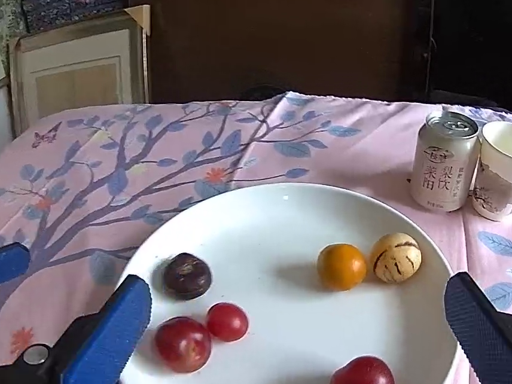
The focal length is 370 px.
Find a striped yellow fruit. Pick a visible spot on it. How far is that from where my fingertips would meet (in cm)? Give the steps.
Where the fingertips would meet: at (302, 275), depth ~ 12.9 cm
Striped yellow fruit: at (396, 257), depth ~ 27.2 cm
Ahead = object depth - fingertip depth = 27.2 - 12.9 = 14.3 cm
Right of the fingertips ~ 7.3 cm
Down from the fingertips ~ 2.8 cm
Total distance = sqrt(ahead**2 + right**2 + down**2) = sqrt(14.3**2 + 7.3**2 + 2.8**2) = 16.3 cm
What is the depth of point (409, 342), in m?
0.241
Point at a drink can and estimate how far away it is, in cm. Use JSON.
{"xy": [445, 163], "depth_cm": 33.0}
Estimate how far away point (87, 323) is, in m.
0.080
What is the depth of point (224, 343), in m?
0.248
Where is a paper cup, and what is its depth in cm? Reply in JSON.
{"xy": [506, 169], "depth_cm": 30.5}
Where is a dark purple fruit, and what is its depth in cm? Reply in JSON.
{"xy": [188, 275], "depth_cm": 27.6}
